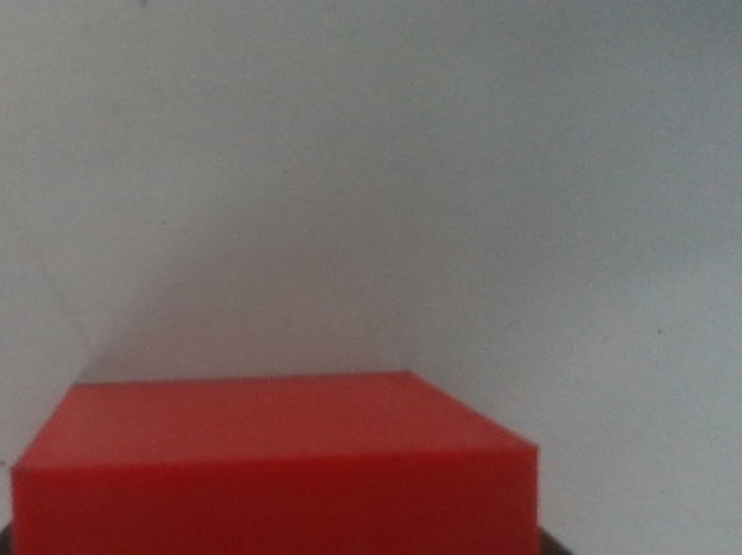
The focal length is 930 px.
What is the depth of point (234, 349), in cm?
13.5
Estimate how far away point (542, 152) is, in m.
0.14
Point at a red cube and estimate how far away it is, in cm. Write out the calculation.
Location: (275, 525)
Edges: (15, 545), (538, 545)
Apparent span = 538 - 15 = 523 px
Real span: about 5.4 cm
Distance = focal length * real span / apparent span = 930 * 5.4 / 523 = 9.6 cm
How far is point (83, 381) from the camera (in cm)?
13.3
